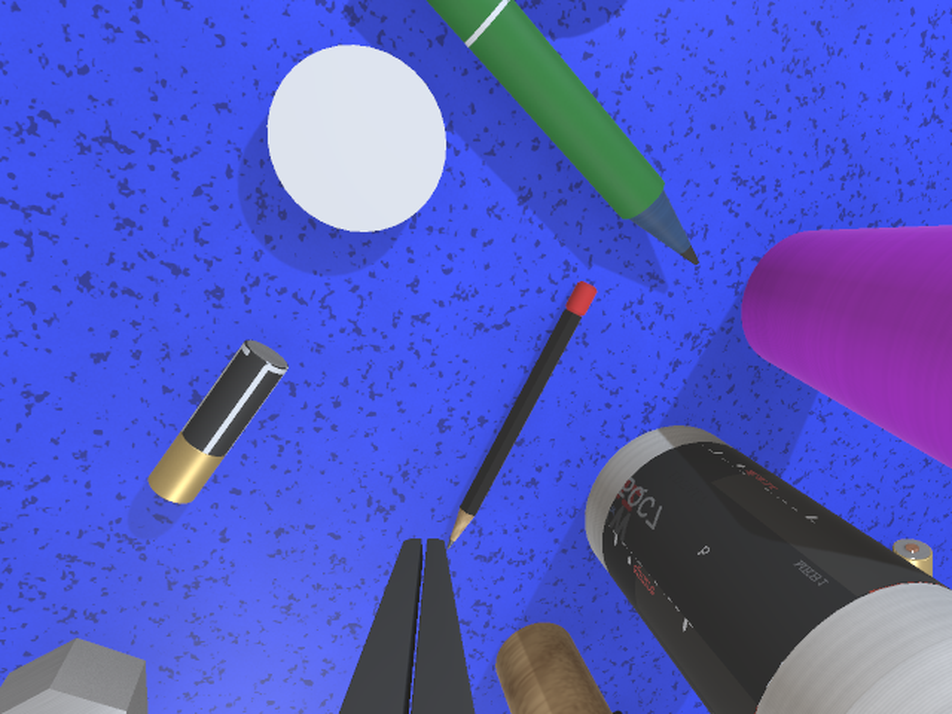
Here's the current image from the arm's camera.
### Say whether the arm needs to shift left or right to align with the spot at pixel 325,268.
left

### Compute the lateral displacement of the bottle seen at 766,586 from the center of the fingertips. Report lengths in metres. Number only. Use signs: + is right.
0.081

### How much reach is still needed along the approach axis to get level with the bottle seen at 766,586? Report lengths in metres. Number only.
0.017

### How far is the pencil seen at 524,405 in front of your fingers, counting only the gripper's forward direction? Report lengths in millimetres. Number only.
81

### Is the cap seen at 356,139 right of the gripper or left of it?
left

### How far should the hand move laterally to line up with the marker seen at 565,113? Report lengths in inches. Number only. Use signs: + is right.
1.4

